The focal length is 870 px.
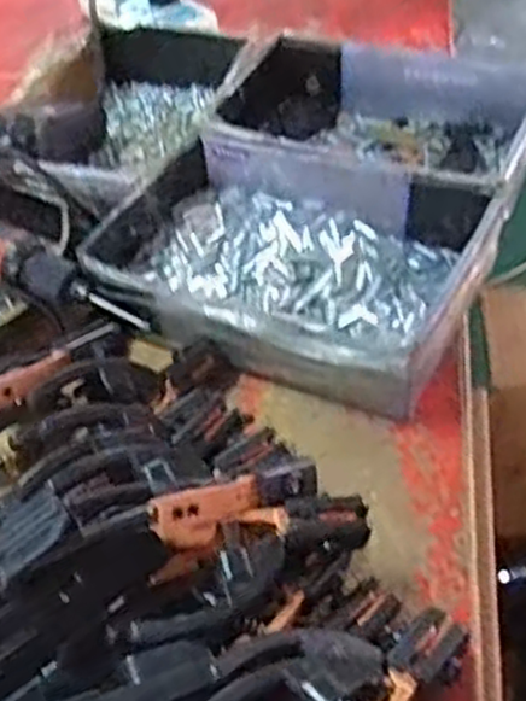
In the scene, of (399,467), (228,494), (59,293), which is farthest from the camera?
(59,293)

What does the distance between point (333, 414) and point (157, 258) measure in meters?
0.186

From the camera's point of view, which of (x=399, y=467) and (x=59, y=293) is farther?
(x=59, y=293)

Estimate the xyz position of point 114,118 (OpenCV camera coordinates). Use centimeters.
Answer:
(-14.4, -21.9, 84.0)

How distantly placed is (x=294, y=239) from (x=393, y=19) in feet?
1.429

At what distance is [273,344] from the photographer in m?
0.556

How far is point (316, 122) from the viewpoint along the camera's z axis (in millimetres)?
805

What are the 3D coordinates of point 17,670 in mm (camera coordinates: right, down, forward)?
(-116, 151, 392)

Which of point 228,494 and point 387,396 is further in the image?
point 387,396

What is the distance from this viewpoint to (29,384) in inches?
20.73

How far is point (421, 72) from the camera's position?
0.789 meters

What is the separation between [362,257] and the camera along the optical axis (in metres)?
0.660

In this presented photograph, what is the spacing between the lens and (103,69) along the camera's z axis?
0.850 meters

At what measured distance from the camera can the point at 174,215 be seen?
0.688m

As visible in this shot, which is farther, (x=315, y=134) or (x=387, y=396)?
(x=315, y=134)

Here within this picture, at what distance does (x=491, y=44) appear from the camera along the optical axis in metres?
2.267

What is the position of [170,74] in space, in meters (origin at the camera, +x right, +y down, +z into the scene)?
(-0.094, -0.270, 0.878)

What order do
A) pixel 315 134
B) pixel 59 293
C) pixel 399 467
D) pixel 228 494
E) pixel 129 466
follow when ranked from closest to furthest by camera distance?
pixel 228 494
pixel 129 466
pixel 399 467
pixel 59 293
pixel 315 134

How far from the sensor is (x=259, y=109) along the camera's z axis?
868 millimetres

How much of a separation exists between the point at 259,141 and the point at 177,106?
192 mm

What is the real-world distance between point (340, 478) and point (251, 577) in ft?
0.433

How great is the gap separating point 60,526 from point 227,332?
221mm

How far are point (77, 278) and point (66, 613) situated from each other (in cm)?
26.5
